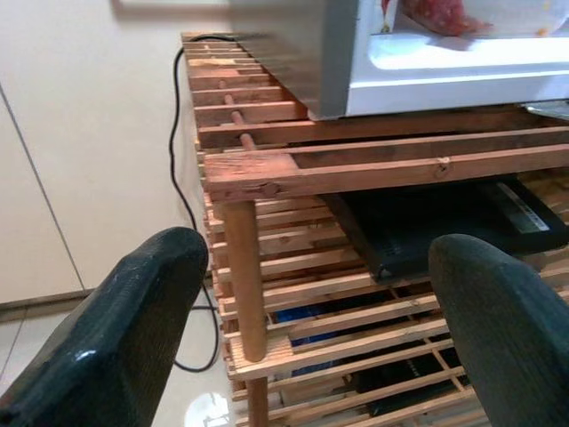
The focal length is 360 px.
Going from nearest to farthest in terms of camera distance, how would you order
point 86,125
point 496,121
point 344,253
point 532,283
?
point 532,283 < point 496,121 < point 344,253 < point 86,125

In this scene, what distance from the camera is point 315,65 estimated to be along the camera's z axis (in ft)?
0.81

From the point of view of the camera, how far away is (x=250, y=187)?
0.670 ft

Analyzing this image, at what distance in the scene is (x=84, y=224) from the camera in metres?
0.76

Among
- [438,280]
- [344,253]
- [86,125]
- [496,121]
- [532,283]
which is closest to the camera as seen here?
[532,283]

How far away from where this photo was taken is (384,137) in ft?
0.97

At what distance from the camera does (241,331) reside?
0.991 ft

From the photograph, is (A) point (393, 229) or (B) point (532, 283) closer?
(B) point (532, 283)

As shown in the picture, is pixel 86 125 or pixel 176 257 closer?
pixel 176 257

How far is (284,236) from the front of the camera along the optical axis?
0.42 m

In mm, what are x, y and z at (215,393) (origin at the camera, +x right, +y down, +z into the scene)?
(-151, 368, 748)

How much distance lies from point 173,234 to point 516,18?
16.11 inches

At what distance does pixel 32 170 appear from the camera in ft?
2.19

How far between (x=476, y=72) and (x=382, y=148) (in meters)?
0.12

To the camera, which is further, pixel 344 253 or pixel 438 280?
pixel 344 253

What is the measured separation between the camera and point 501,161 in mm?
256

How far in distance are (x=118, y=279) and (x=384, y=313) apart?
0.33 m

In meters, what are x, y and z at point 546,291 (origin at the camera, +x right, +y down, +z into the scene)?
(0.047, 0.014, 0.066)

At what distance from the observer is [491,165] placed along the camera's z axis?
0.836 ft

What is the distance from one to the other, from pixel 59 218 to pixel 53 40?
34.9 cm

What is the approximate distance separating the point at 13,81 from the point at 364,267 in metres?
0.62

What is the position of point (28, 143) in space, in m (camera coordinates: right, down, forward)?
(-0.463, -0.129, 0.636)

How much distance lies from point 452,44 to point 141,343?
35.0cm
